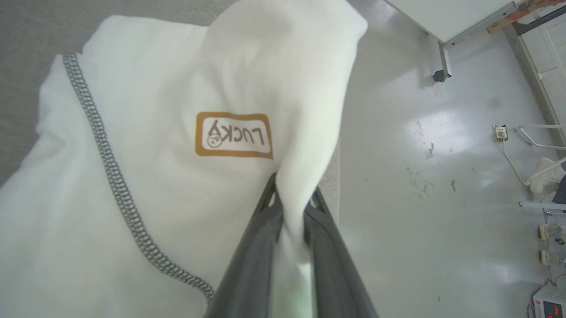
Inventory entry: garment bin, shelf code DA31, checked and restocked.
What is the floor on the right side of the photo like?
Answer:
It is a smooth, pale grey, shiny floor with some dark marks on it.
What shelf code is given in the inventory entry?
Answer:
The shelf code is DA31.
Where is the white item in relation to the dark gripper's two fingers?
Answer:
Part of the white item is pinched between the gripper's two fingers.
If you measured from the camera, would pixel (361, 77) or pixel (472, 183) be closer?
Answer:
Pixel (361, 77), I think.
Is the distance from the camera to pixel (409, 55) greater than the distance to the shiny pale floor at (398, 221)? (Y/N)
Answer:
Y.
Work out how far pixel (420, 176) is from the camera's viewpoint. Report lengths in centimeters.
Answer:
Roughly 90 cm.
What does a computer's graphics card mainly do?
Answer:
It mainly processes and produces the images shown on a screen.
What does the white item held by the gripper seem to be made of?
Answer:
Soft fabric
